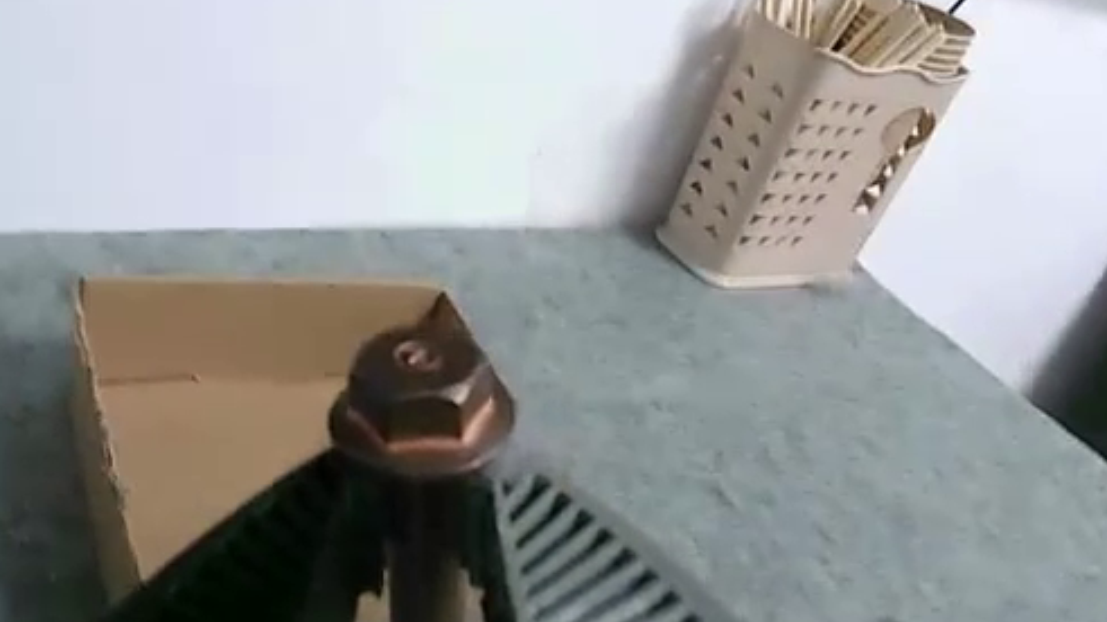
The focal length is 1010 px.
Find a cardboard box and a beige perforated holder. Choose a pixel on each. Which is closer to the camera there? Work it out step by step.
Cardboard box: at (210, 379), depth ≈ 42.8 cm
Beige perforated holder: at (810, 143), depth ≈ 61.4 cm
Compare the depths: 42.8 < 61.4
Closer to the camera: cardboard box
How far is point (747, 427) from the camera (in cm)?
52.6
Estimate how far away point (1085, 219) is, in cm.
102.3
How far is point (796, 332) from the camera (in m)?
0.64
